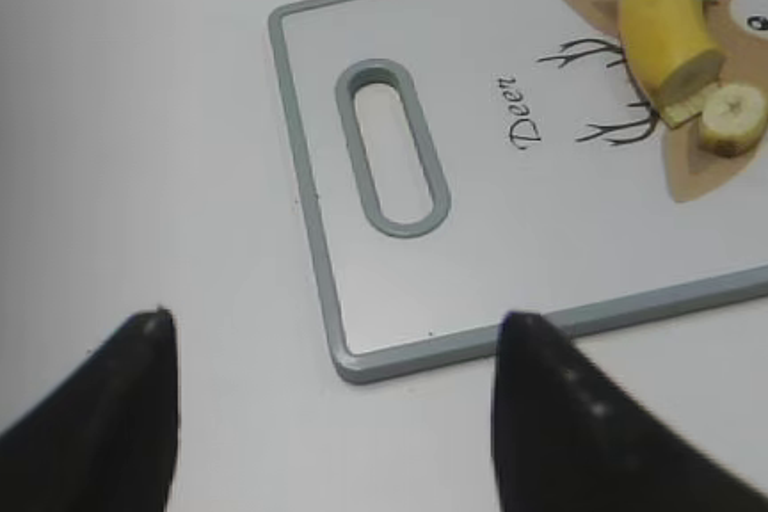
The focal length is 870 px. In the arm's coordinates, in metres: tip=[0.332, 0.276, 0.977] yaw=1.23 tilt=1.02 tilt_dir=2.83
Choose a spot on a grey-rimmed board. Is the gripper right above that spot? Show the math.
Grey-rimmed board: at (564, 224)
Spot straight below the gripper: below the image
Error right in the image ≈ 0.094 m
Error up in the image ≈ 0.154 m
Image right, in the arm's axes = (cos(yaw), sin(yaw)) = (cos(1.23), sin(1.23)) = (0.334, 0.942)
Image up, in the arm's axes = (-sin(yaw), cos(yaw)) = (-0.942, 0.334)
Move = error right · image right + error up · image up = 0.094 · (0.334, 0.942) + 0.154 · (-0.942, 0.334) = (-0.114, 0.140) m
New position = tip + move = (0.332, 0.276) + (-0.114, 0.140) = (0.218, 0.416) m
Distance to move = √((-0.114)² + 0.140²) = 0.181 m
Lined up (within 0.02 m)? 0.181 ≥ 0.02, so no
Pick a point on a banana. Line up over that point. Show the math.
Banana: at (736, 111)
Spot straight below the gripper: below the image
Error right in the image ≈ 0.172 m
Error up in the image ≈ 0.201 m
Image right, in the arm's axes = (cos(yaw), sin(yaw)) = (cos(1.23), sin(1.23)) = (0.334, 0.942)
Image up, in the arm's axes = (-sin(yaw), cos(yaw)) = (-0.942, 0.334)
Move = error right · image right + error up · image up = 0.172 · (0.334, 0.942) + 0.201 · (-0.942, 0.334) = (-0.132, 0.229) m
New position = tip + move = (0.332, 0.276) + (-0.132, 0.229) = (0.200, 0.505) m
Distance to move = √((-0.132)² + 0.229²) = 0.264 m
Already lined up (within 0.02 m)? 0.264 ≥ 0.02, so no
